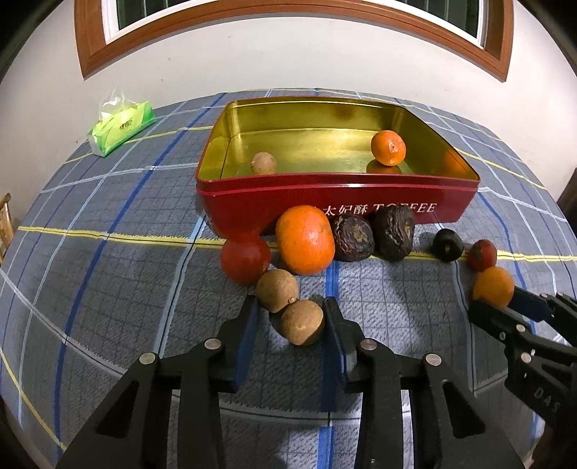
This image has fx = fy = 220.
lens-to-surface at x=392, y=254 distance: 13.5 cm
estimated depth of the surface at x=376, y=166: 22.1 cm
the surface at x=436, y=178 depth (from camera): 13.0 cm
